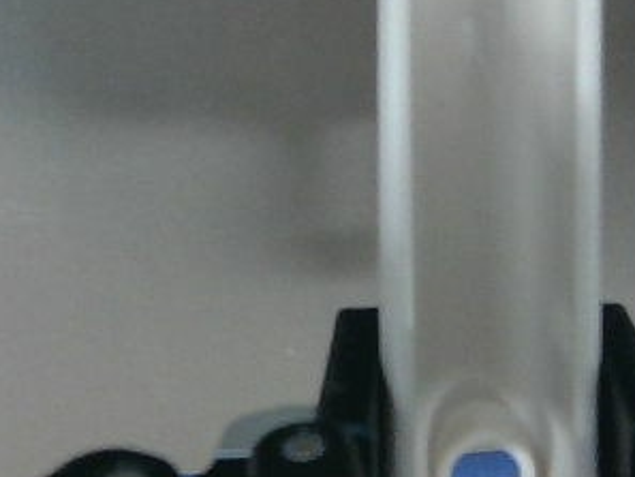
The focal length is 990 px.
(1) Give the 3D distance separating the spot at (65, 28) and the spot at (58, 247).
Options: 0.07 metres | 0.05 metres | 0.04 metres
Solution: 0.05 metres
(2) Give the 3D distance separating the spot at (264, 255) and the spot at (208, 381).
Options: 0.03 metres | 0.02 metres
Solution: 0.03 metres
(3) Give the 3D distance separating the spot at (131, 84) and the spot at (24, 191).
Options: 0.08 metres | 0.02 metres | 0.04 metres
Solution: 0.04 metres
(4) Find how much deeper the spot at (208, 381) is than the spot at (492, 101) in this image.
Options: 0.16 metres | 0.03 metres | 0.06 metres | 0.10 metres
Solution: 0.10 metres
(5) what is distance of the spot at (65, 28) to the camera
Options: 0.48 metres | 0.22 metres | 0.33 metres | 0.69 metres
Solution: 0.22 metres
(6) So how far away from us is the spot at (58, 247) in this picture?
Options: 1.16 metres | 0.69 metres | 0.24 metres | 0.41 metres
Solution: 0.24 metres
